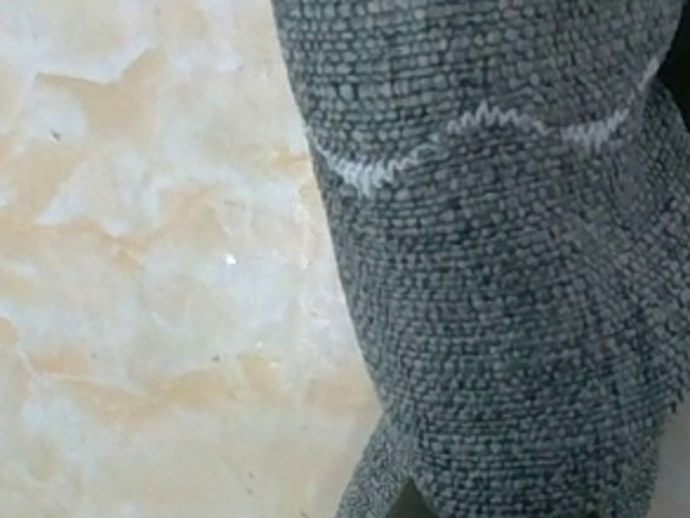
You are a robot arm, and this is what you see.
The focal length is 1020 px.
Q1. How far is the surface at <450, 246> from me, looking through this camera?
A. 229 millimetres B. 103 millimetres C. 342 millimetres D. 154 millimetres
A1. B.

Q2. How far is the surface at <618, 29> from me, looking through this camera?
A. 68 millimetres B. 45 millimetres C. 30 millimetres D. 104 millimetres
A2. D.

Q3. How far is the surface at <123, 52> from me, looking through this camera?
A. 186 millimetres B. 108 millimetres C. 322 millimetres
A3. A.

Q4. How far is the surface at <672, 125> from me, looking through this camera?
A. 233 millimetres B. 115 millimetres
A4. B.

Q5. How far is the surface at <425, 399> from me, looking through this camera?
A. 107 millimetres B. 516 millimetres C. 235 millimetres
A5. A.

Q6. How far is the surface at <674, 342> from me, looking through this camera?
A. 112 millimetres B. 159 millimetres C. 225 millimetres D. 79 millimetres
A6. A.

